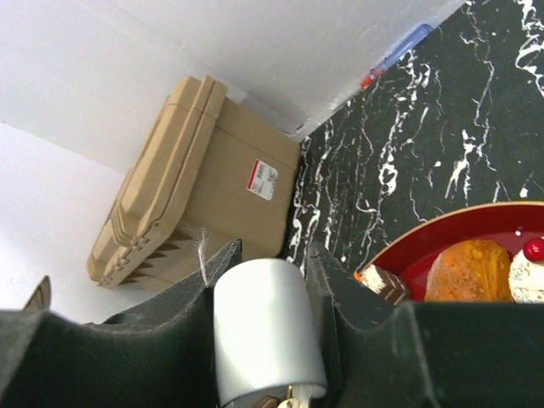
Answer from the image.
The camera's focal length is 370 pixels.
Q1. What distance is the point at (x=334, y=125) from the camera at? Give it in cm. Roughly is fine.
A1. The point at (x=334, y=125) sits about 54 cm away.

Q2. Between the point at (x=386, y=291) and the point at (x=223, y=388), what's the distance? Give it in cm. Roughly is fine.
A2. Somewhere around 21 cm.

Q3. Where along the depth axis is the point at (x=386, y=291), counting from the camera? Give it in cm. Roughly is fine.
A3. Close to 27 cm.

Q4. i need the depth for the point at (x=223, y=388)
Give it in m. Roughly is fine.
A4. Depth: 0.09 m.

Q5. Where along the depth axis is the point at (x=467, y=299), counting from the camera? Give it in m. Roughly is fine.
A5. About 0.22 m.

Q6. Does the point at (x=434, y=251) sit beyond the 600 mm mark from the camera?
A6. no

